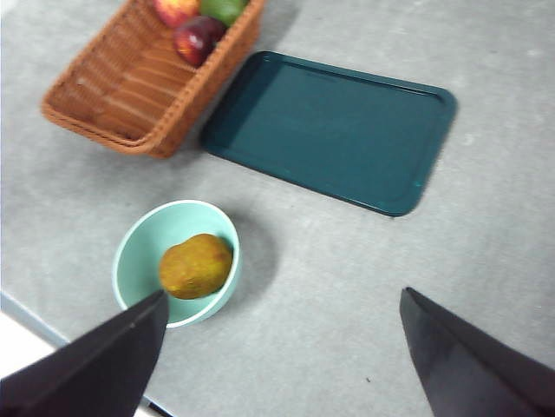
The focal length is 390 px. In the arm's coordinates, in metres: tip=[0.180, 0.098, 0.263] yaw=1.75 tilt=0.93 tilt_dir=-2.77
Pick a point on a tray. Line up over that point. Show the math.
Tray: at (334, 126)
Spot straight below the gripper: (356, 386)
Error right in the picture ≈ 0.000 m
Error up in the picture ≈ 0.266 m
Picture right, in the arm's axes = (cos(yaw), sin(yaw)) = (cos(1.75), sin(1.75)) = (-0.178, 0.984)
Picture up, in the arm's axes = (-sin(yaw), cos(yaw)) = (-0.984, -0.178)
Move = error right · picture right + error up · picture up = 0.000 · (-0.178, 0.984) + 0.266 · (-0.984, -0.178) = (-0.262, -0.047) m
Goal = tip + move = (0.180, 0.098) + (-0.262, -0.047) = (-0.082, 0.051) m
Length of the move = √((-0.262)² + (-0.047)²) = 0.266 m
Lined up before the move (within 0.02 m)? 0.266 ≥ 0.02, so no
